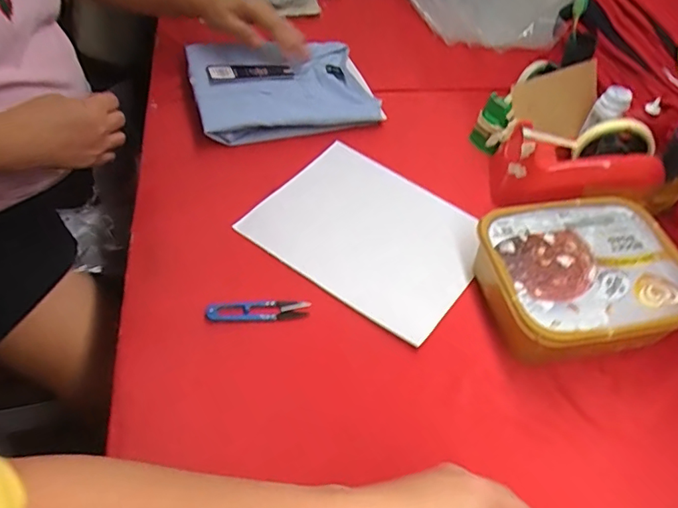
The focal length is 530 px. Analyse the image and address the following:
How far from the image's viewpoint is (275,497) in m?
0.31

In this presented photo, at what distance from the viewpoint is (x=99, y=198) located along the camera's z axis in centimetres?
83.3

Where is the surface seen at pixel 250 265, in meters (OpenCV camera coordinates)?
(-0.097, 0.013, 0.581)

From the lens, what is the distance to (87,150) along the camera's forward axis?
1.944 feet

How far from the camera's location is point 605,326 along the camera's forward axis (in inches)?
19.27

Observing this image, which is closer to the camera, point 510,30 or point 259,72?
point 259,72

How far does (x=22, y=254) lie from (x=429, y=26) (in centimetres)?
75.0

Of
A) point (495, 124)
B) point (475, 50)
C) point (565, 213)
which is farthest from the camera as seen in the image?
point (475, 50)

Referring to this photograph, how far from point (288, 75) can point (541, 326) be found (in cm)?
49.3

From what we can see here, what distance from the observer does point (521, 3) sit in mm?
1034

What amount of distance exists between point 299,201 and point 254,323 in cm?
17.6

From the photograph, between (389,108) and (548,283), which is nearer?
(548,283)

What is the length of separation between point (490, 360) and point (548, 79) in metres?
0.41

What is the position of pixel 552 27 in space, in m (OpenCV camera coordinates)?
(0.364, -0.387, 0.900)

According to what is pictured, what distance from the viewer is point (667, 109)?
698 millimetres

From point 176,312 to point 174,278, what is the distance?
4.3 centimetres

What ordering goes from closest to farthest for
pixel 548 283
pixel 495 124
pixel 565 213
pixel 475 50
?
pixel 548 283, pixel 565 213, pixel 495 124, pixel 475 50

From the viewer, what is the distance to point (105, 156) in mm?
644

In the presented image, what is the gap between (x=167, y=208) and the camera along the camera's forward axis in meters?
0.62

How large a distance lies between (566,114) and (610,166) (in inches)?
5.03

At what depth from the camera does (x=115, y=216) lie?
0.84 metres

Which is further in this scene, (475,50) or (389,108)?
(475,50)

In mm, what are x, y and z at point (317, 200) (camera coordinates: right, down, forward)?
(-26, -65, 644)
